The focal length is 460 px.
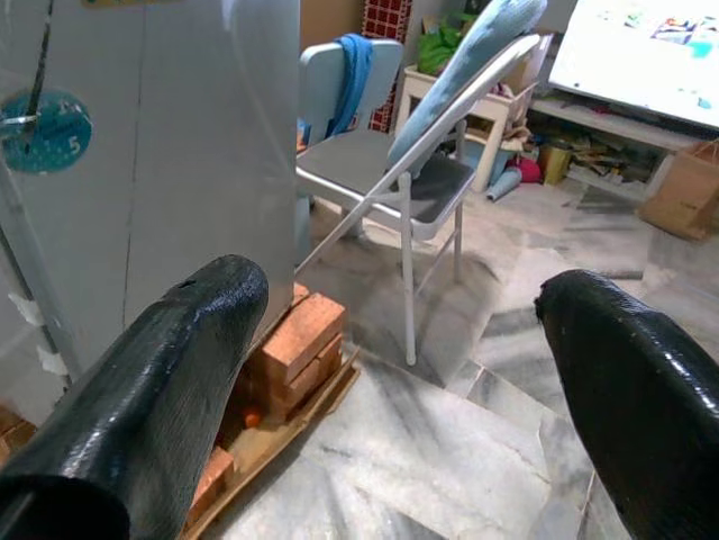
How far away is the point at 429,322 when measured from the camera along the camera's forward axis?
1.305 meters

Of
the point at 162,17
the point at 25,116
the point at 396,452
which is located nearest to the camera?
the point at 25,116

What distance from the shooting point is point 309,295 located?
3.413 feet

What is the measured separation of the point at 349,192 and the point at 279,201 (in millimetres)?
234

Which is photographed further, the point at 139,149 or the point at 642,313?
the point at 139,149

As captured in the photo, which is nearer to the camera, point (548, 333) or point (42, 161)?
point (548, 333)

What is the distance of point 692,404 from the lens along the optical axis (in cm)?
6.1

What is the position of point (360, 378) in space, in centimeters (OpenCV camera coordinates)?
(0.9, 28.2, 112.0)

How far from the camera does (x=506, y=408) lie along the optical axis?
1101mm

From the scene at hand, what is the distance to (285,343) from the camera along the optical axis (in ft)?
3.026

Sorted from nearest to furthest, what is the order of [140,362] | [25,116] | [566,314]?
1. [140,362]
2. [566,314]
3. [25,116]

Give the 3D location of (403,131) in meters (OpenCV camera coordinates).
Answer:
(0.104, -0.291, 0.999)

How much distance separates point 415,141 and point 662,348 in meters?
0.941

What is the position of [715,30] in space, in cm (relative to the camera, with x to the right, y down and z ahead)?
(147.9, -95.7, 187.2)

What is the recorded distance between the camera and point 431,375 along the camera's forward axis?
1156 millimetres

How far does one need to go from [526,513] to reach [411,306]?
0.484 metres

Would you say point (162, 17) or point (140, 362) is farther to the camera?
point (162, 17)

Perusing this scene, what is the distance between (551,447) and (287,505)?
0.603 meters

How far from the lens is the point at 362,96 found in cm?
124.5

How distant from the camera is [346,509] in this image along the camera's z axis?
877 mm

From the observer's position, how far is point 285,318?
0.973m

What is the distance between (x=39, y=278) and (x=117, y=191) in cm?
11.0

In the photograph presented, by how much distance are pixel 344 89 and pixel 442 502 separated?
994mm
